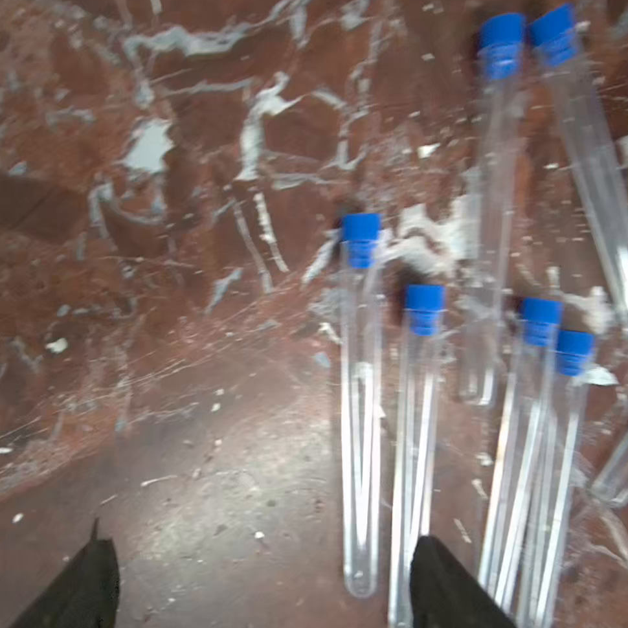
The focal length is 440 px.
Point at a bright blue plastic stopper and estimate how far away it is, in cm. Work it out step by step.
Location: (426, 296)
Opposite edges: (424, 285), (424, 336)
Size in the image = 336 - 285 = 51 px
Actual size ≈ 2.0 cm
Depth = focal length × actual size / size in the image = 440 × 2.0 / 51 = 17.3 cm
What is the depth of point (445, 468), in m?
0.211
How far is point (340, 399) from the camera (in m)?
0.194
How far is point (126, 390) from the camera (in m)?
0.172
